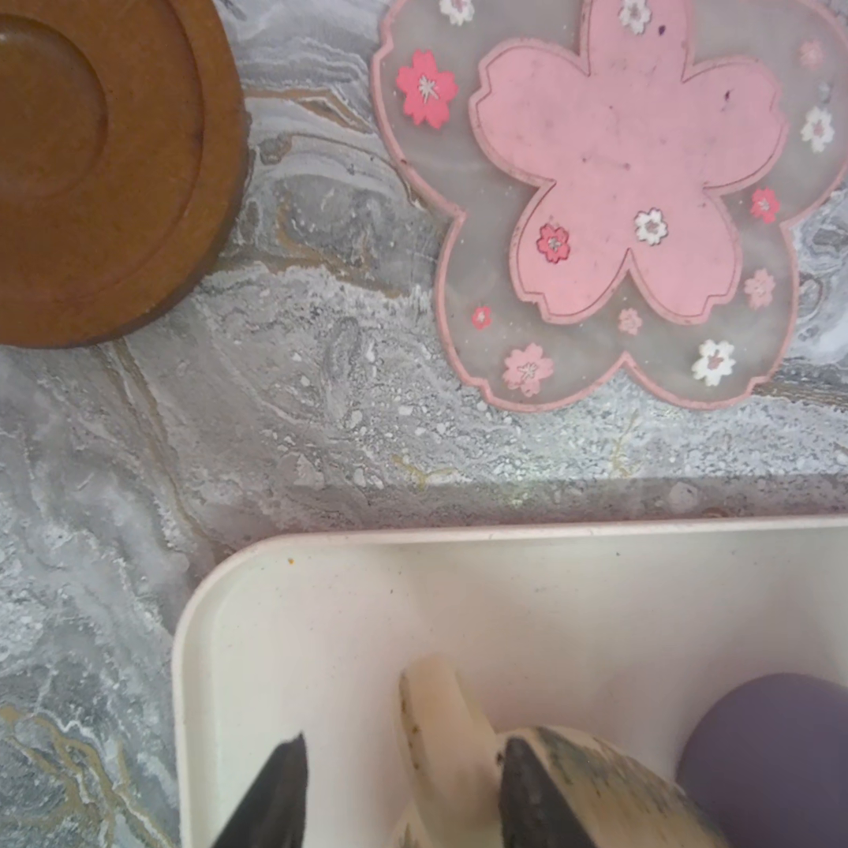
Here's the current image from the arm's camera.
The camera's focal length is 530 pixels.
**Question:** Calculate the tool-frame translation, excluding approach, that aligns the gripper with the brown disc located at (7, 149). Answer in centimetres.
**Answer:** 9.8 centimetres to the left and 9.4 centimetres up

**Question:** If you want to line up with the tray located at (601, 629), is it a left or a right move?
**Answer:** right

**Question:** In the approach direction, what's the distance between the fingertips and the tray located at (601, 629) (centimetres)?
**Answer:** roughly 7.4 centimetres

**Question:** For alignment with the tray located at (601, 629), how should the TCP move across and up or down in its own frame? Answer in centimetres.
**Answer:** 6.8 centimetres to the right and 3.9 centimetres down

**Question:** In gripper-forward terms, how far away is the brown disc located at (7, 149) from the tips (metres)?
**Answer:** roughly 0.094 metres

